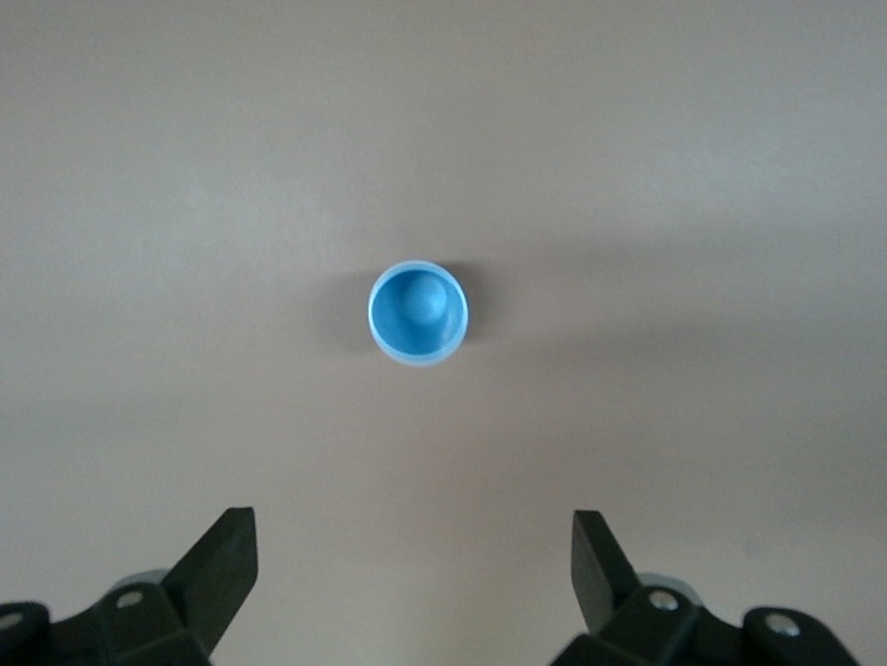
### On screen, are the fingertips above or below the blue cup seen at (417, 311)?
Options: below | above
below

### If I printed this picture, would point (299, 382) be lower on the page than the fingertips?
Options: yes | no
no

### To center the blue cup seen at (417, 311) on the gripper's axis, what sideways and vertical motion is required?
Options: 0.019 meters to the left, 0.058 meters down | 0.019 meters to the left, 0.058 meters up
0.019 meters to the left, 0.058 meters up

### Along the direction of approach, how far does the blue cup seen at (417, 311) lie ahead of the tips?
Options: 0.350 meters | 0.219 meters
0.350 meters

